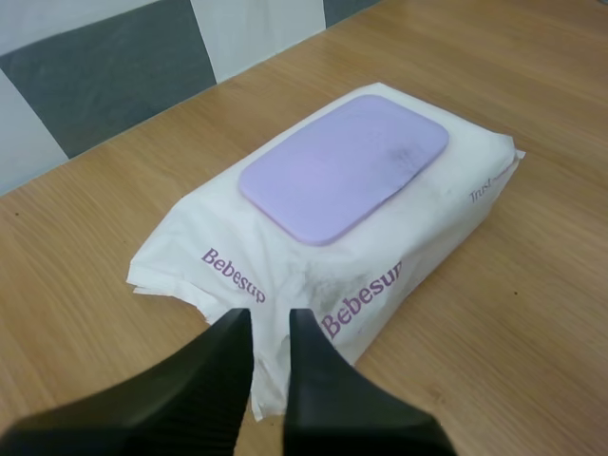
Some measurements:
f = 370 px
the surface at (283, 17) or the surface at (149, 313) farther away - the surface at (283, 17)
the surface at (555, 307) or the surface at (517, 182) farther away - the surface at (517, 182)
the surface at (143, 274) or the surface at (505, 240) farther away - the surface at (505, 240)
estimated depth of the surface at (469, 285) - 233 millimetres
3D dist the surface at (517, 182) to the surface at (143, 274) - 270 millimetres
distance from the surface at (555, 307) to the surface at (283, 17) - 361 millimetres
